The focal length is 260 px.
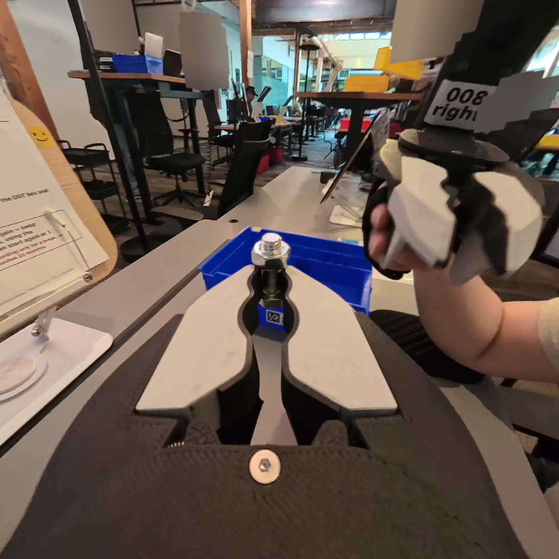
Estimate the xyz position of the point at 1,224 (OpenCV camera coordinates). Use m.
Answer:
(-0.303, -0.060, 0.277)

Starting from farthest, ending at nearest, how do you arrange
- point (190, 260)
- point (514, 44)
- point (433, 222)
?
point (190, 260)
point (514, 44)
point (433, 222)

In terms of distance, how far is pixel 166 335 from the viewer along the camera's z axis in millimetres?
84

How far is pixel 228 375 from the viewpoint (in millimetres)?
71

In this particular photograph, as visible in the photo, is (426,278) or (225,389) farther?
(426,278)

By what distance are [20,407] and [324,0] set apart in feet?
23.280

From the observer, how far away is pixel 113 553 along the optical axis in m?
0.038

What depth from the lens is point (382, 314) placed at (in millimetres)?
493

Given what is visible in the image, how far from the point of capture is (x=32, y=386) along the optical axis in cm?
34.7

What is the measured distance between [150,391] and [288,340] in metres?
0.041

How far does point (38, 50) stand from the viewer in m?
3.575

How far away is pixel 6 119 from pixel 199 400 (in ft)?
1.378

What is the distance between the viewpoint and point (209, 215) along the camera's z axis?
58.25 inches

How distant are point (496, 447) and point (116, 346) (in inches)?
21.86

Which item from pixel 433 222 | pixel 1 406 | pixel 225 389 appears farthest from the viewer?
pixel 1 406

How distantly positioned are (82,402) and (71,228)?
232 mm

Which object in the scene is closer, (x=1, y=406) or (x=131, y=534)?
(x=131, y=534)

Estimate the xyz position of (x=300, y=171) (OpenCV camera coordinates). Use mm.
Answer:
(138, -737, 1789)

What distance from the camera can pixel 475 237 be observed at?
149mm

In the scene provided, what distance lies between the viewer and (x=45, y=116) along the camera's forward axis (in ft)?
7.201

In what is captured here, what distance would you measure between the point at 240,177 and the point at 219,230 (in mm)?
542

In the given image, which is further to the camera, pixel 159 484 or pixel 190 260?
pixel 190 260

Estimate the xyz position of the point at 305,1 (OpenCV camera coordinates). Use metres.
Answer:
(0.479, -5.196, 4.983)
